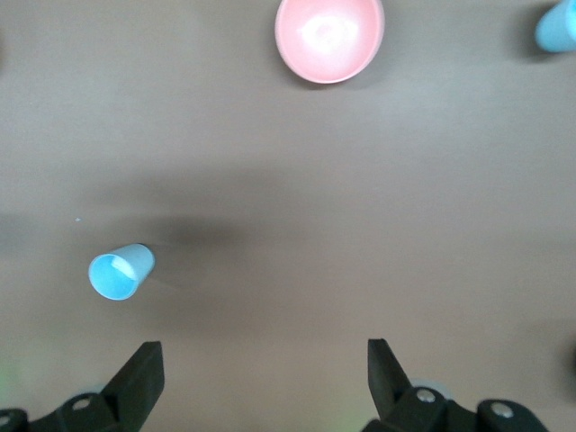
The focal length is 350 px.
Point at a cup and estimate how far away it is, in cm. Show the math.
Position in the image: (117, 272)
Opposite edges: (115, 250), (132, 295)
Apparent span = √((132 − 115)² + (295 − 250)²) = 48 px
True span ≈ 7.4 cm
Depth = focal length × true span / apparent span = 350 × 7.4 / 48 = 54.0 cm
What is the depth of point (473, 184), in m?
0.526
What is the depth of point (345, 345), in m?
0.620
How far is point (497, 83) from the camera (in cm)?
48.7
